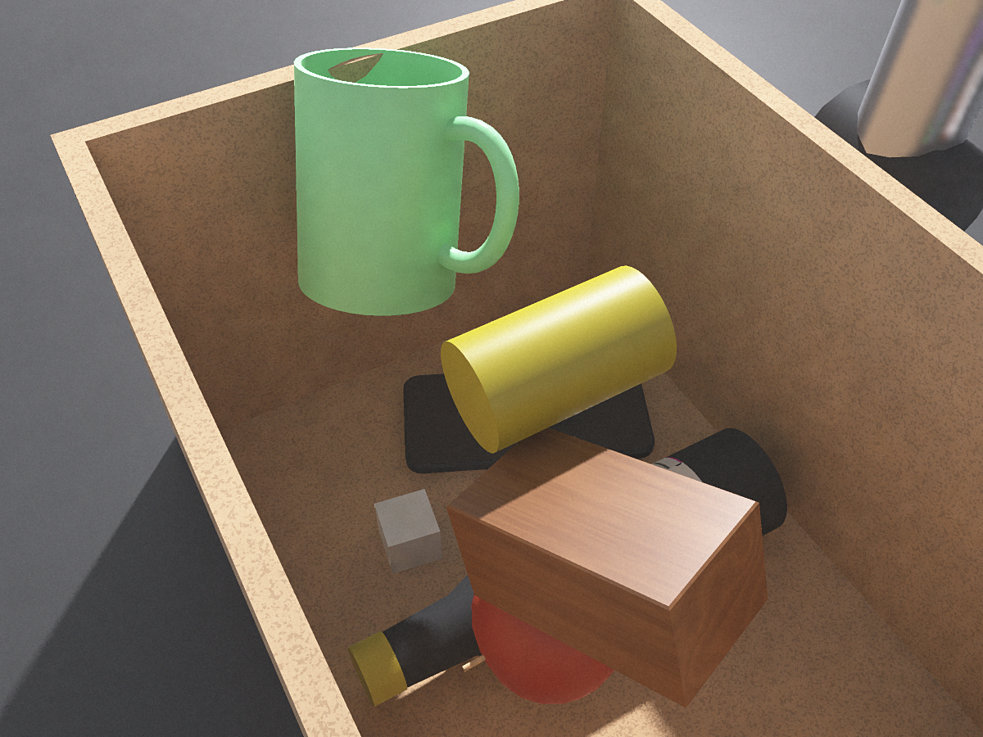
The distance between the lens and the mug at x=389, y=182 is 0.424 m.
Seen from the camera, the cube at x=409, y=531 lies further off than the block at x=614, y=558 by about 0.184 m.
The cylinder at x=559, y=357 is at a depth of 0.371 m.
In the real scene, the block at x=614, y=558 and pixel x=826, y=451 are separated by 0.214 m, point to point.
